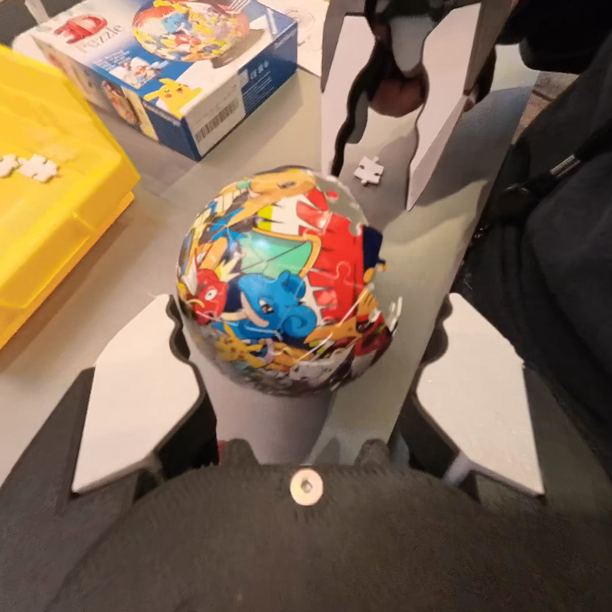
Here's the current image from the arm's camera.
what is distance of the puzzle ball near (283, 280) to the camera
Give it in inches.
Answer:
around 3.9in
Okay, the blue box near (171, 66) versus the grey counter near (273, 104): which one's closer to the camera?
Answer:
the blue box
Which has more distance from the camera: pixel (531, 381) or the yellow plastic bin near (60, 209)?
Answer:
the yellow plastic bin near (60, 209)
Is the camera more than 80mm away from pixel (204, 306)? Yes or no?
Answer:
yes
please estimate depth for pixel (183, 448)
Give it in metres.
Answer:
around 0.066m
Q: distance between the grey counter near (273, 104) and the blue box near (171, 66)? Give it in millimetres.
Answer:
around 109mm
